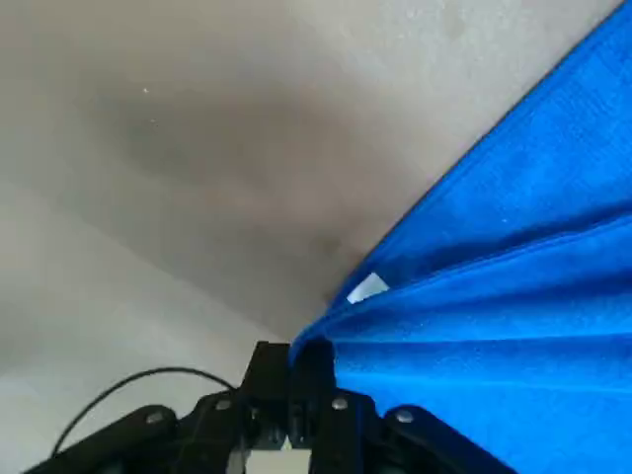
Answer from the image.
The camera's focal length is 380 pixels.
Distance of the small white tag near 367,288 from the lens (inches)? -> Approximately 7.8 inches.
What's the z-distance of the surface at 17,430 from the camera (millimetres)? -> Maybe 274 millimetres.
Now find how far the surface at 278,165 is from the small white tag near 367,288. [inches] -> 3.1 inches or so.
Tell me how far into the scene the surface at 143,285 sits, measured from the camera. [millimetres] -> Roughly 210 millimetres from the viewpoint.
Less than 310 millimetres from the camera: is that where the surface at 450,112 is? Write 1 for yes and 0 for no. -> 1
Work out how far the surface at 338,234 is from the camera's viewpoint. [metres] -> The depth is 0.188 metres.
